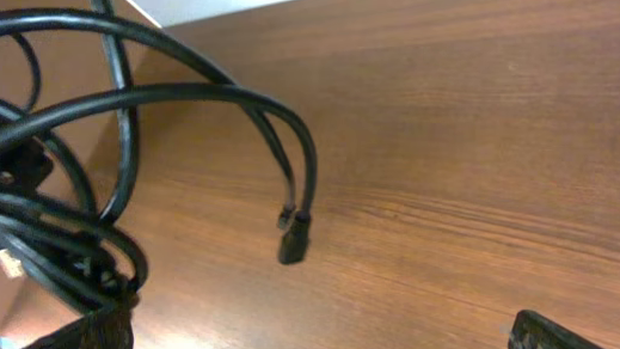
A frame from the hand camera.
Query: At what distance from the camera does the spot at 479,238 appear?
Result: 40 centimeters or so.
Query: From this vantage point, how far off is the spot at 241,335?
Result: That's 51 centimeters.
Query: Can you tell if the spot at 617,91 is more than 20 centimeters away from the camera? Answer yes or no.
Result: yes
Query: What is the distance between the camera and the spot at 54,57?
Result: Maybe 87 centimeters.
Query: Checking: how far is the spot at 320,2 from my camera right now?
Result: The spot at 320,2 sits about 73 centimeters away.
